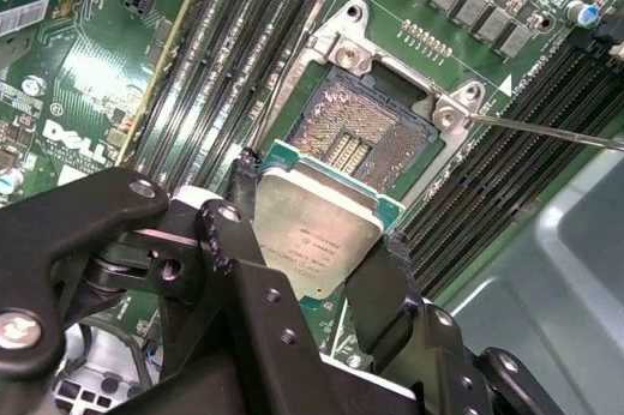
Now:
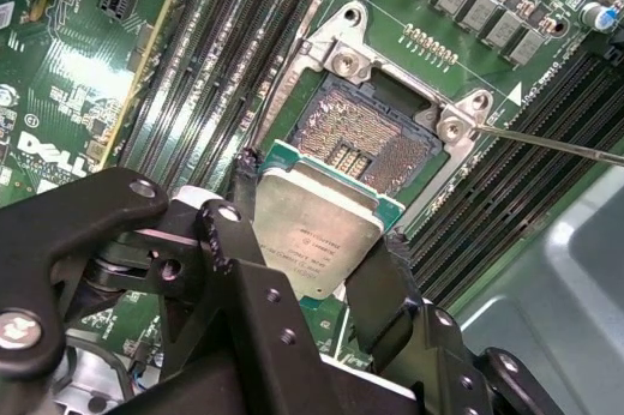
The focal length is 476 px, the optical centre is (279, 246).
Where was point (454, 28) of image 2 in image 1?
[448, 23]
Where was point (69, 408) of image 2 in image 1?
[83, 388]
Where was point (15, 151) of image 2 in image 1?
[40, 138]
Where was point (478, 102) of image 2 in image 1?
[471, 93]
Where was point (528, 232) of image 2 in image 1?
[520, 216]
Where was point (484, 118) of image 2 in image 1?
[477, 107]
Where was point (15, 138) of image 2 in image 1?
[40, 126]
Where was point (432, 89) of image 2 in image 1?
[428, 80]
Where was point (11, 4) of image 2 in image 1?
[46, 0]
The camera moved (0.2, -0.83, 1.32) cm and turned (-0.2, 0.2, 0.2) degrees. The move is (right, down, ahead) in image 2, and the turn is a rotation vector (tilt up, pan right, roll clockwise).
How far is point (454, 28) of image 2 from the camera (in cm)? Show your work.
Same point in image 1: (448, 23)
Lens distortion: small
Corrected for the turn = (448, 23) rotated by (0.2, -0.2, -0.2) degrees = (446, 21)
Disparity in x = 446 - 454 = -8 px, too small to triangulate
Estimated depth: about 15.6 cm
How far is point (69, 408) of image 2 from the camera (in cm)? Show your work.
Same point in image 1: (83, 388)
Lens distortion: small
Corrected for the turn = (83, 388) rotated by (0.2, -0.2, -0.2) degrees = (82, 387)
Disparity in y = 387 - 408 = -21 px
Pixels from centre = 387 - 246 = 141 px
Depth = (focal length * move down - pixels from centre * move ahead) / disparity = (476 * (-0.83) - 141 * 1.32) / (-21) = (-395.08 - 186.12) / (-21) = -581.2 / (-21) = 27.7 cm
